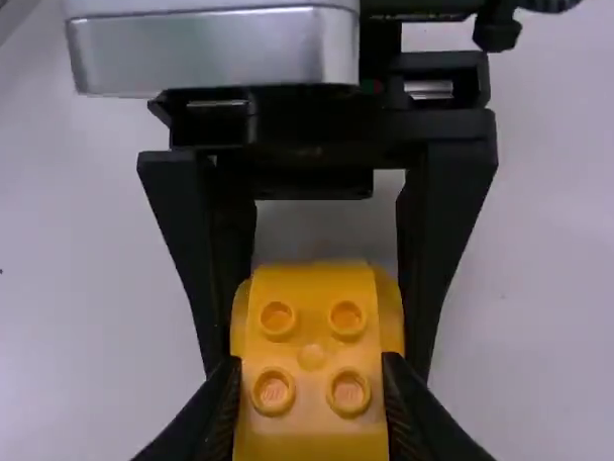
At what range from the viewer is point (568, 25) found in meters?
0.264

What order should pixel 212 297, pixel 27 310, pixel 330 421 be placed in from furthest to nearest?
pixel 27 310 → pixel 212 297 → pixel 330 421

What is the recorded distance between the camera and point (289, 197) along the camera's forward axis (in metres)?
0.156

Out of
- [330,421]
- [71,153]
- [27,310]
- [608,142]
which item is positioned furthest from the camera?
[71,153]

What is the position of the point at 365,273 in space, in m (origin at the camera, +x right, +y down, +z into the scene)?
(0.015, 0.011, 0.105)

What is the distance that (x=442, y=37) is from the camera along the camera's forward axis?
264 millimetres

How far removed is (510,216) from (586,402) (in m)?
0.080

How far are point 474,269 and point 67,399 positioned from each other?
0.167 m

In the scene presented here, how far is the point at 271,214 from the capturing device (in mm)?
189

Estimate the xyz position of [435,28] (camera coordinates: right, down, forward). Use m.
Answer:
(0.089, -0.139, 0.270)

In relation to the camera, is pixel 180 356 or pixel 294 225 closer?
pixel 180 356

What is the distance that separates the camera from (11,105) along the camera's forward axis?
253 millimetres

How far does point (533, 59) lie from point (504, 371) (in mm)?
203

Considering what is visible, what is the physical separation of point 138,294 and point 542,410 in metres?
0.160

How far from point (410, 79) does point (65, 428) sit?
0.164m

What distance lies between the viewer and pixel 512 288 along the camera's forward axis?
0.159 meters

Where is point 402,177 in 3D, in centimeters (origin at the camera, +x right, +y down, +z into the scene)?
(4.8, -2.6, 19.7)

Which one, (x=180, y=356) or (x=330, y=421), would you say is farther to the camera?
(x=180, y=356)

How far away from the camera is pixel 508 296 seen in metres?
0.157

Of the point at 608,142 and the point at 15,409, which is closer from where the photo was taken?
the point at 15,409

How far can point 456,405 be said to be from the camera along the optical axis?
0.135 meters

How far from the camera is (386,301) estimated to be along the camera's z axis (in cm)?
10.4
